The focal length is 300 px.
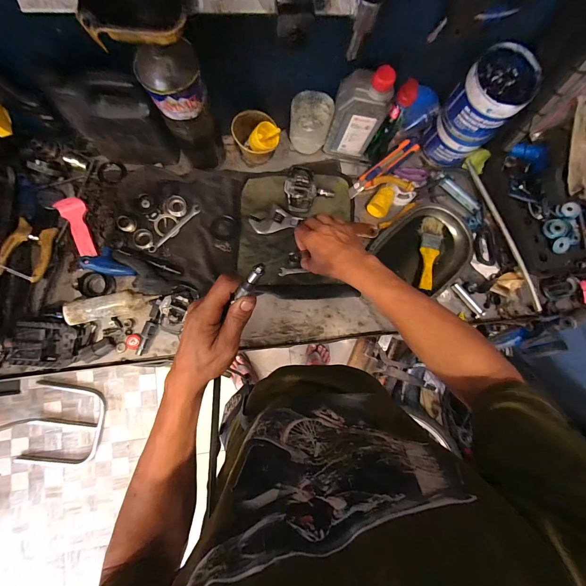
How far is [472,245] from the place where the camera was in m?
0.579

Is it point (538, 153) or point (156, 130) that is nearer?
point (156, 130)

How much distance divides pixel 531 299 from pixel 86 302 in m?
0.772

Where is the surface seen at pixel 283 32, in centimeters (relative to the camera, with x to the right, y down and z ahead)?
(-1.1, -30.6, 35.3)

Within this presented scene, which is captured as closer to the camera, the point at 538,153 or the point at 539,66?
the point at 539,66

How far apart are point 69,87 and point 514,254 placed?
0.756 meters

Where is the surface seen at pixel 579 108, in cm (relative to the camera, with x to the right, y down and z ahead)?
(48.0, -30.9, 50.5)

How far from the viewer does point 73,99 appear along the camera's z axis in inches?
15.74

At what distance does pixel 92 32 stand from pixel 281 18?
0.202 meters

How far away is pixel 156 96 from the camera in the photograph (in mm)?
370

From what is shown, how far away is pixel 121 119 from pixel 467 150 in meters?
0.579

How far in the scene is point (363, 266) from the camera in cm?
45.7

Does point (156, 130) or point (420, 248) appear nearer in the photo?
point (156, 130)

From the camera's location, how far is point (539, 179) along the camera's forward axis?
55.1 cm

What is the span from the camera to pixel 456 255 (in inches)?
22.88

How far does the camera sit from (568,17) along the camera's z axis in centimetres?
38.6

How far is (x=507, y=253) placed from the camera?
58.0cm

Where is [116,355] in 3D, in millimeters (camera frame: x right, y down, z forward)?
(-289, 103, 491)

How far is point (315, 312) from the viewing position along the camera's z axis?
0.542 meters

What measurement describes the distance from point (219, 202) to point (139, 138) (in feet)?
0.495

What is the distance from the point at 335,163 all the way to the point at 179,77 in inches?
12.77
